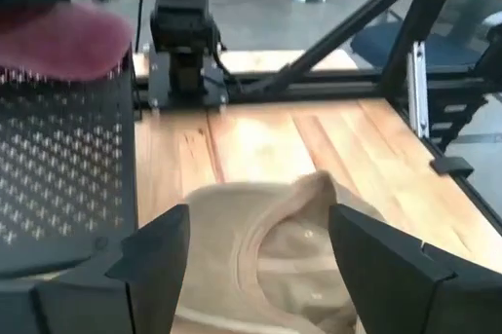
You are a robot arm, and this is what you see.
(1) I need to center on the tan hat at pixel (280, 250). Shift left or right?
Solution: It's right for the tan hat at pixel (280, 250).
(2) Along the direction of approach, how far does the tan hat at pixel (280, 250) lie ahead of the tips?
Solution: 0.189 m more.
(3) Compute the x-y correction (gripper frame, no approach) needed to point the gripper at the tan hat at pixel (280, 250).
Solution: Move 0.039 m to the right and 0.146 m down.
